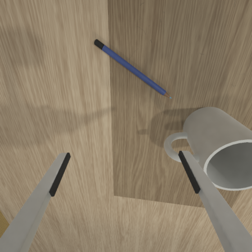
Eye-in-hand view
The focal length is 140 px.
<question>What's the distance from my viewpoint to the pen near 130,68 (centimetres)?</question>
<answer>19.3 cm</answer>
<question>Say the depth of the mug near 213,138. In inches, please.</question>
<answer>5.9 in</answer>
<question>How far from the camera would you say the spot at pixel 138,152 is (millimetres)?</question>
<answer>267 mm</answer>
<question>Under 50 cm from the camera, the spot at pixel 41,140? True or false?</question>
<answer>True</answer>
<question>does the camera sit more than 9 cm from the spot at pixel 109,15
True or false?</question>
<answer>True</answer>
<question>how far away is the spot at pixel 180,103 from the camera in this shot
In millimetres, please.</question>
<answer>214 mm</answer>
